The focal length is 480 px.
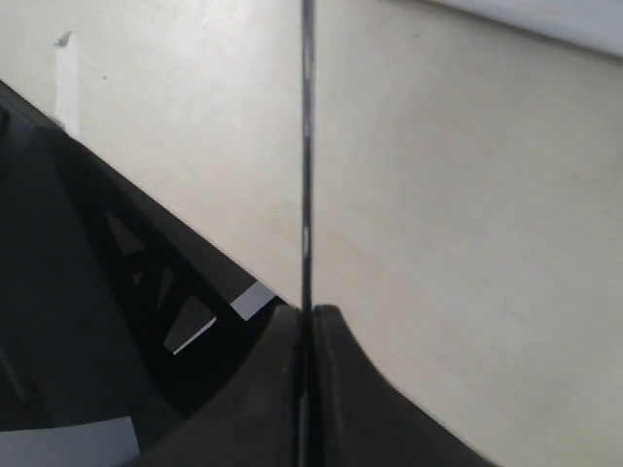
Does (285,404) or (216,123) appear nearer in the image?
(285,404)

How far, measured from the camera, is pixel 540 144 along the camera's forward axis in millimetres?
185

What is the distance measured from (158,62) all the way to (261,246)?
0.120m

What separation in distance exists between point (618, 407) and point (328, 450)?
0.158 m

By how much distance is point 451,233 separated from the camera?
19.8 centimetres

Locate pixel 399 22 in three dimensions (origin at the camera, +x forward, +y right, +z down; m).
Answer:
(0.210, 0.039, -0.083)

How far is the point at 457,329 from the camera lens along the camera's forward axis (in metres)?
0.196

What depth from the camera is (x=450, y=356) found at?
19.7 cm

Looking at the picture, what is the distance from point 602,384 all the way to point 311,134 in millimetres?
153

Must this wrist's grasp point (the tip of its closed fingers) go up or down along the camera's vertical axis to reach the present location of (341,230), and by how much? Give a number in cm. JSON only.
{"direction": "up", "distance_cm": 2.4}

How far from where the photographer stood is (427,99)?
0.669ft

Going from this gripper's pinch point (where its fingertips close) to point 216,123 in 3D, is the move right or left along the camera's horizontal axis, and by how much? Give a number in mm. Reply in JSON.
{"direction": "left", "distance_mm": 48}

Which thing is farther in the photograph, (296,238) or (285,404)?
(296,238)

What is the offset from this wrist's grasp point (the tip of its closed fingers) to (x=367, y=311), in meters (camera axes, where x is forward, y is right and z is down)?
(0.093, 0.026, 0.012)

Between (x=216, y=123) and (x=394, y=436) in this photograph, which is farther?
(x=216, y=123)

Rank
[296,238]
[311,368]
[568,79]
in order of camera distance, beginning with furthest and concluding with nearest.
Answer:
[296,238]
[568,79]
[311,368]

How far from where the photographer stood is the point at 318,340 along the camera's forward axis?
0.097 metres

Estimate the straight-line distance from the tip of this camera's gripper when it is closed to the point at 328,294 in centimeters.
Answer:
10.1

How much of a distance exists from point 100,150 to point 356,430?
10.28 inches

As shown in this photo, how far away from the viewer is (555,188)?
7.20 inches

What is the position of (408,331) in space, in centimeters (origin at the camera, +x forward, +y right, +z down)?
(20.5, 4.2, 5.0)

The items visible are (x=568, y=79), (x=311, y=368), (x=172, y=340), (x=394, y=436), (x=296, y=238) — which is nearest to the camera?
(x=394, y=436)

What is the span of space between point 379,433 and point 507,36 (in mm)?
174

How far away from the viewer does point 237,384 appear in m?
0.080

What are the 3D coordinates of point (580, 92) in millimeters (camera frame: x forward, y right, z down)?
(180, 101, -45)

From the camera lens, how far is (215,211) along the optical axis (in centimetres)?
24.8

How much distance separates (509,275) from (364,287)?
60 millimetres
